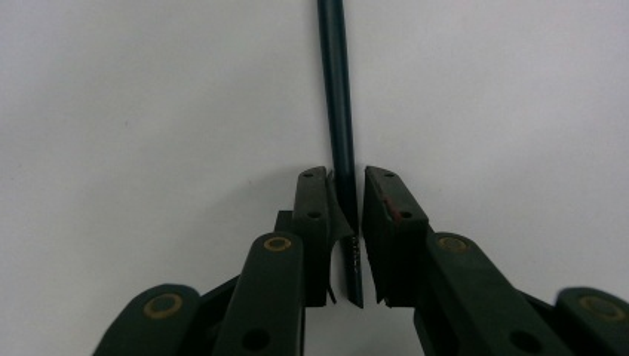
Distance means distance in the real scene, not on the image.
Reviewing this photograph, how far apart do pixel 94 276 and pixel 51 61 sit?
7.3 centimetres

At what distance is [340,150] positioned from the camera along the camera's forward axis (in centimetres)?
10.0

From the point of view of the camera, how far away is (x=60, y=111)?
10.5cm

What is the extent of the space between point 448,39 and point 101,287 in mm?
144

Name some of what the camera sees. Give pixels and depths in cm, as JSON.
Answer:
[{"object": "handle", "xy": [337, 89], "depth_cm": 9.8}]

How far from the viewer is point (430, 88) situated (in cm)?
10.4

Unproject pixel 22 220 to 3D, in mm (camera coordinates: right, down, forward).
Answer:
(-100, 14, 109)

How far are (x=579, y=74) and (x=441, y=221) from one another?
6.5cm

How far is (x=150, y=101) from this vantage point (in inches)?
4.13

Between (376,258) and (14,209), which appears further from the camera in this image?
(14,209)

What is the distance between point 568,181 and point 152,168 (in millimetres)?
141

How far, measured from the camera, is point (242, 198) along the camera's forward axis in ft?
0.356

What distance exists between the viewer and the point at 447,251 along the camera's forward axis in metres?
0.067

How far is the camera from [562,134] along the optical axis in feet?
0.349

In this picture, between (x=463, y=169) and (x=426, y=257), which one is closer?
(x=426, y=257)

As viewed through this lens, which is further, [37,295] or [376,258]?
[37,295]

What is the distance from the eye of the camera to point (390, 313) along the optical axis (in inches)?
4.48

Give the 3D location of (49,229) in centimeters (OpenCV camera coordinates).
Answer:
(-9.1, 1.7, 11.0)
